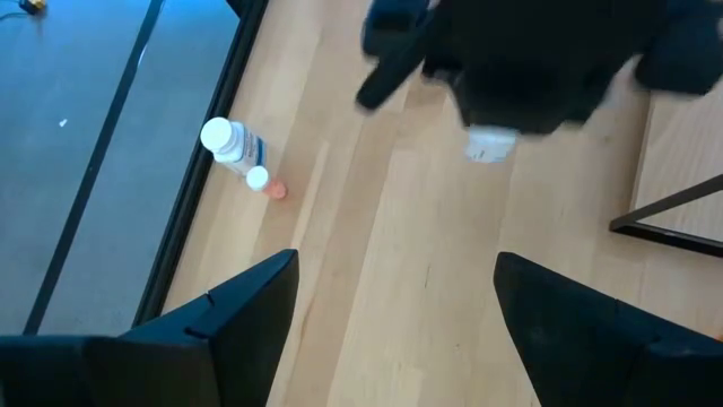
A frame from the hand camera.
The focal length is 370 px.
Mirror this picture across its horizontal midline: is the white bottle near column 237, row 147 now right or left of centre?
left
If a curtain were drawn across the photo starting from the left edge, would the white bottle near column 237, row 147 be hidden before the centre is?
yes
